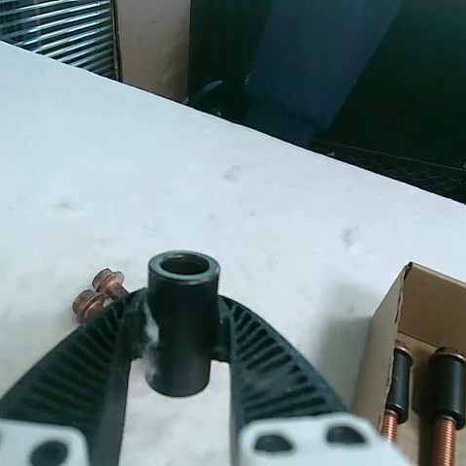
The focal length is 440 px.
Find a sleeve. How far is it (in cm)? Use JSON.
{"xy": [184, 340], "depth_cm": 12.3}
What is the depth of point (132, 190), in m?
0.352
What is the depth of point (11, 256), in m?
0.277
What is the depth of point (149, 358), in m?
0.127
